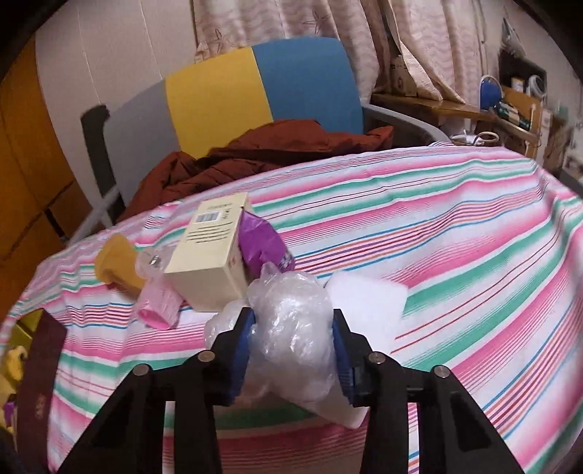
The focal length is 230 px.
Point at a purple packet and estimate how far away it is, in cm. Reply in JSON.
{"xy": [261, 243], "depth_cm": 15.0}
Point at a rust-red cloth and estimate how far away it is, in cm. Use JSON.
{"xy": [262, 153], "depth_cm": 42.0}
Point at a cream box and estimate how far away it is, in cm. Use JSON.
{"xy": [215, 248], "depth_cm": 14.9}
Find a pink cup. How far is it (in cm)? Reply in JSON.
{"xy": [160, 306], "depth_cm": 14.5}
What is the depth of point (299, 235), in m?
0.222
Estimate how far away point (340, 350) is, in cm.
8.9
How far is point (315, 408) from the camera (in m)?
0.101
